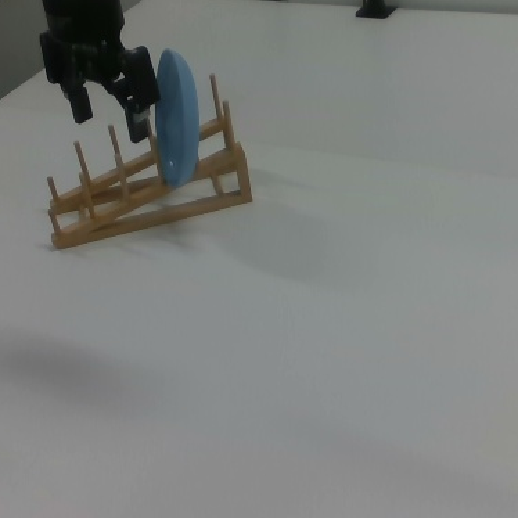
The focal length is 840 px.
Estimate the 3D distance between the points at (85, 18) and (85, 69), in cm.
7.5
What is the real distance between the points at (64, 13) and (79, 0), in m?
0.021
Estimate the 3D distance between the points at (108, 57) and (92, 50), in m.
0.024
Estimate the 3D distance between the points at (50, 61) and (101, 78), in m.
0.089
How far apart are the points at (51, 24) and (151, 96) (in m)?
0.119
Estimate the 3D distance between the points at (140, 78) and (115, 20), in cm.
6.3
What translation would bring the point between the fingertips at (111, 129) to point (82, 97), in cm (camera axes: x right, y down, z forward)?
-3.4, -3.6, 1.3
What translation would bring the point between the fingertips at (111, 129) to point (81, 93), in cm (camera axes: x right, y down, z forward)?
-3.5, -4.0, 1.0
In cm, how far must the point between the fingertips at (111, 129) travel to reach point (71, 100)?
5.5
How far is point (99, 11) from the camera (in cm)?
81.2
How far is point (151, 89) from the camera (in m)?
0.845
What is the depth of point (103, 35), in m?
0.824
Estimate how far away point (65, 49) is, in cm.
87.6
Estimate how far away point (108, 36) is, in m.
0.828
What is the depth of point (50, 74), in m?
0.916
